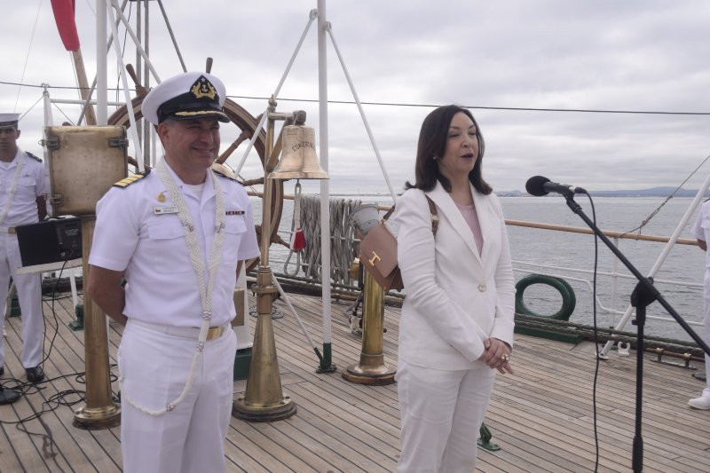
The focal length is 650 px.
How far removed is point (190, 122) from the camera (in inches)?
62.8

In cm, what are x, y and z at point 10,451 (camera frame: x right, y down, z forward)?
(-153, 95, 287)

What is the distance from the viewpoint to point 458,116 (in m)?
1.95

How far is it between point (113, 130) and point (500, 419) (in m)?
2.37

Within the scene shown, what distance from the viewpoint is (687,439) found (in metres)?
3.15

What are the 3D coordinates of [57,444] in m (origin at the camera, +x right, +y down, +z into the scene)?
(-1.35, 0.95, 2.94)

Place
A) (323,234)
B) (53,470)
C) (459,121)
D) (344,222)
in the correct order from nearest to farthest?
(459,121), (53,470), (323,234), (344,222)

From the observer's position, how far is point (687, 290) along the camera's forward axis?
583 inches

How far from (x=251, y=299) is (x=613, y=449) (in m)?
3.91

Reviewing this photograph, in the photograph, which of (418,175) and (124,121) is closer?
(418,175)

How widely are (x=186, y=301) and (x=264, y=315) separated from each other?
5.59 feet

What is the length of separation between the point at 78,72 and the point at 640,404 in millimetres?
4037

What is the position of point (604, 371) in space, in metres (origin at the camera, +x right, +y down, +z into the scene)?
(1.64, 0.89, 4.25)

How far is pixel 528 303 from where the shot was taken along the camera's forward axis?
15.2 m

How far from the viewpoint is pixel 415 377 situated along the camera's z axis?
74.6 inches

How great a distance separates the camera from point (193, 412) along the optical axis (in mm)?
1664

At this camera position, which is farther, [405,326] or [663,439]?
[663,439]

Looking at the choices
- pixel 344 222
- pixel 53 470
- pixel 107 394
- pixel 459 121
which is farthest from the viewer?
pixel 344 222

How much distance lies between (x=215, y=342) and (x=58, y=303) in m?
4.86

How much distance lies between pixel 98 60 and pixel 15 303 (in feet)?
10.7

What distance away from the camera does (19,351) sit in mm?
4488

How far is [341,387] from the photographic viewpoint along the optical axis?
12.4 feet
